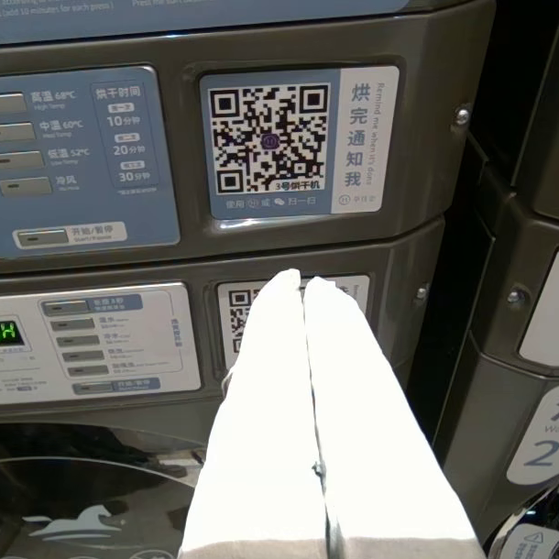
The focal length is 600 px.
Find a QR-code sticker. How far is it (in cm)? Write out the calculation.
Location: (268, 120)
Endpoints: (211, 141), (328, 136)
Span in the image = sqrt((328 - 211)**2 + (141 - 136)**2) = 117 px
Actual span ~ 6.2 cm
Distance = focal length * actual span / span in the image = 600 * 6.2 / 117 = 31.8 cm
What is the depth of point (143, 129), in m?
0.299
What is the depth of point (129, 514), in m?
0.617
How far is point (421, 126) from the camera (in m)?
0.323
